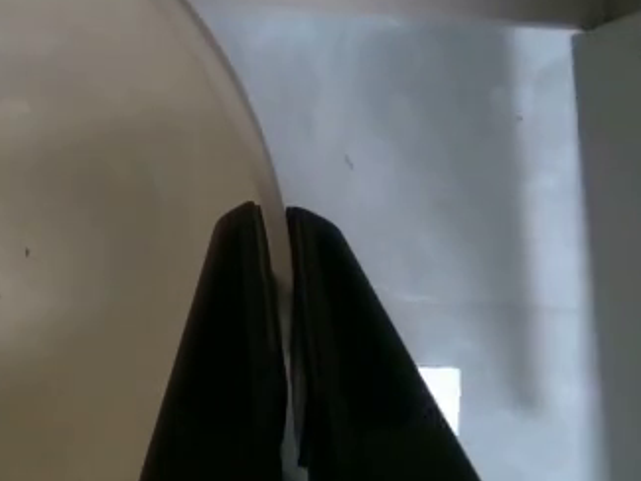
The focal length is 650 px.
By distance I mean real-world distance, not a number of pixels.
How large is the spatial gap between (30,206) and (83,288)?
27 millimetres

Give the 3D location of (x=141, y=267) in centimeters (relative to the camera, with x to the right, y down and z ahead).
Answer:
(-4.7, 0.7, 16.2)

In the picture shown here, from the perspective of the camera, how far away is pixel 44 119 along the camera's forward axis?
157 millimetres

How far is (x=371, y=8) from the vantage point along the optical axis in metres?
0.478

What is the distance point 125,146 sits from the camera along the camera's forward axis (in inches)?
6.15

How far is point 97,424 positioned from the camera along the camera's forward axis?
0.156 metres

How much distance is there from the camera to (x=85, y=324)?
16.7 cm

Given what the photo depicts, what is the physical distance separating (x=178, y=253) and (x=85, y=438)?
5.2 centimetres

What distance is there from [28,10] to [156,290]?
0.243 feet

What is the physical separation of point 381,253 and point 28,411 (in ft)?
1.497

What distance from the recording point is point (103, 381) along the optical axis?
16.1 cm

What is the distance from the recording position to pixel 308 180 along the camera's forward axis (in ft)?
1.836

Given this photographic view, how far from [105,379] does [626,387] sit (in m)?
0.449

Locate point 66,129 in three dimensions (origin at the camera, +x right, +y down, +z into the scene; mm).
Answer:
(-65, -29, 158)

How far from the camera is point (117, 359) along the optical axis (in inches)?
6.36

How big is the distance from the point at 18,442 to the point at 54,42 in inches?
4.00

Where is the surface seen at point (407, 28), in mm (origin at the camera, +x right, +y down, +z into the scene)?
(62, -156, 488)

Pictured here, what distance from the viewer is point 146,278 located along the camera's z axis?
0.529ft
